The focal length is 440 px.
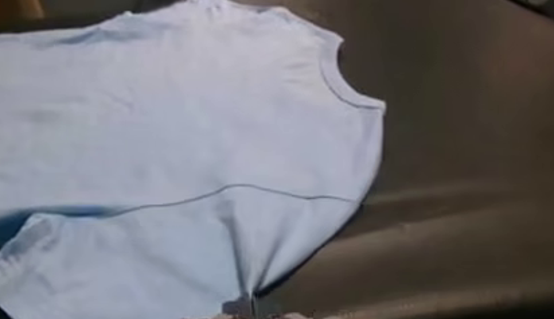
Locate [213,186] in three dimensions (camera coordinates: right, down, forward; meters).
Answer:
(-0.044, 0.019, 0.302)

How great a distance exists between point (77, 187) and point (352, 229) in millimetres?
193

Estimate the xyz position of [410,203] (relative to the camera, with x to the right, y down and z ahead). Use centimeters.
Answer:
(8.5, 2.9, 29.4)

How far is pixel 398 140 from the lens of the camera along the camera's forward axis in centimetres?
35.5

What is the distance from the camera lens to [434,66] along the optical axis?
46.1cm

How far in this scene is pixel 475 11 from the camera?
0.58 m

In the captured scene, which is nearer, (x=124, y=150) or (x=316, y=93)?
(x=124, y=150)

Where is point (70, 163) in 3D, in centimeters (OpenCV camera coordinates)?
(-16.0, 0.3, 32.9)

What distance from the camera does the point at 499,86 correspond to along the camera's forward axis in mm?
424

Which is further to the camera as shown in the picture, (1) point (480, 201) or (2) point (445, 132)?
(2) point (445, 132)

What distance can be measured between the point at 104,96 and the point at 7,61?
0.557ft

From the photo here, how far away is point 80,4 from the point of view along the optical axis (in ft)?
11.46

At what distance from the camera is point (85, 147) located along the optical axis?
0.35 meters

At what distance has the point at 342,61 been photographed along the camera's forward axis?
477mm

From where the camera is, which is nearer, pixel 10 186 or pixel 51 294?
pixel 51 294

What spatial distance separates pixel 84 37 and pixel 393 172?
42.5 cm

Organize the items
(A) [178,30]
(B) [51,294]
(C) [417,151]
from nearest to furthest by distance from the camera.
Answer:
(B) [51,294] → (C) [417,151] → (A) [178,30]

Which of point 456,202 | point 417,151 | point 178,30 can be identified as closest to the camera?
point 456,202

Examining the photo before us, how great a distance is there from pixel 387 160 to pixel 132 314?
8.27 inches

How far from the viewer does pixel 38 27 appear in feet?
1.96

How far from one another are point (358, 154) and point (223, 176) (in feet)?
0.33

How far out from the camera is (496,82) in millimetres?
429

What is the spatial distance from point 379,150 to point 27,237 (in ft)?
0.82
